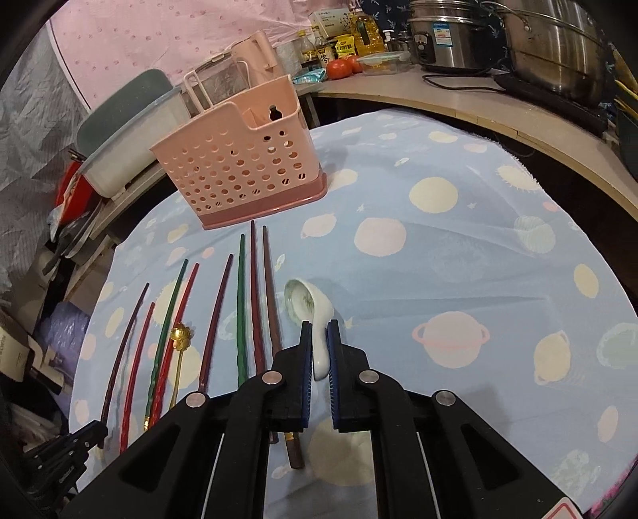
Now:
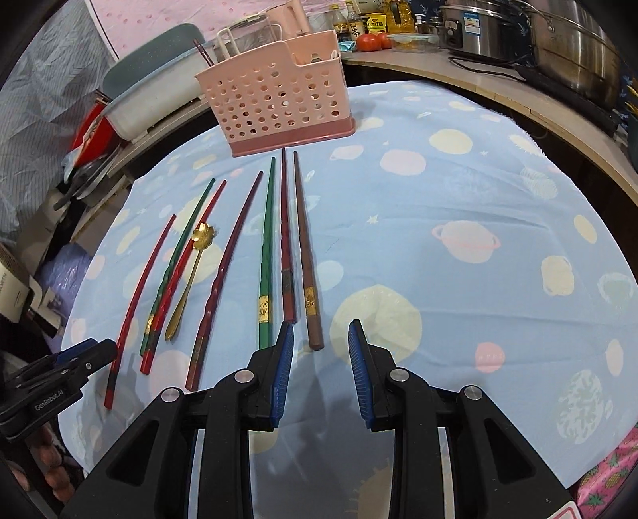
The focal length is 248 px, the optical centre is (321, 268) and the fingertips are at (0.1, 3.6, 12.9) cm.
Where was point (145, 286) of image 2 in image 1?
[136, 381]
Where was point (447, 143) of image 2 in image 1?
[430, 199]
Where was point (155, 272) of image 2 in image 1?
[143, 368]
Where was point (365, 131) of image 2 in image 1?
[337, 191]
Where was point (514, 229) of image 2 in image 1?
[507, 310]
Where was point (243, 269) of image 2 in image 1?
[222, 381]
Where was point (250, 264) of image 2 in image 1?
[228, 377]
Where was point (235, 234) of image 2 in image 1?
[211, 336]
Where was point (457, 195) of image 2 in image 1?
[442, 275]
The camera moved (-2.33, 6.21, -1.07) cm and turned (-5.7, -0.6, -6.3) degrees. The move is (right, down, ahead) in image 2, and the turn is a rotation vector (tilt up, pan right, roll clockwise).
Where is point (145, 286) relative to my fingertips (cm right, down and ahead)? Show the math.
In image 1: (136, 381)
Lens distortion: too large to triangulate
Estimated depth ≈ 21.3 cm
Right of the camera ≈ -18.5 cm
Down from the camera ≈ 1.9 cm
From the fingertips = (right, down, depth) − fingertips = (-18.5, 1.9, 21.3) − (0.1, 3.6, 12.9) = (-18.6, -1.7, 8.4) cm
If I closed now, would that point be between the fingertips? no
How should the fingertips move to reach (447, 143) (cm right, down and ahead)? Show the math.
In image 1: (430, 199)
Lens distortion: too large to triangulate
Estimated depth ≈ 23.0 cm
Right of the camera ≈ 14.5 cm
Down from the camera ≈ -14.2 cm
From the fingertips = (right, down, depth) − fingertips = (14.5, -14.2, 23.0) − (0.1, 3.6, 12.9) = (14.4, -17.8, 10.1) cm
If I closed now, would that point be between the fingertips? no
